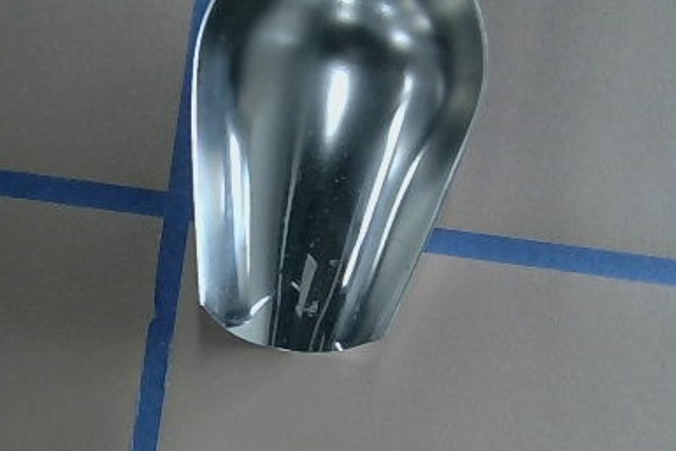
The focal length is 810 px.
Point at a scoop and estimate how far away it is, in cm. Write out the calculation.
Location: (332, 169)
Opposite edges: (190, 136), (466, 136)
Size in pixels = 466 - 190 = 276 px
Actual size ≈ 9.4 cm
Depth = focal length * actual size / size in pixels = 810 * 9.4 / 276 = 27.6 cm
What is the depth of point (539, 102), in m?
0.312
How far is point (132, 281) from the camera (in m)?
0.317
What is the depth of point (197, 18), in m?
0.314
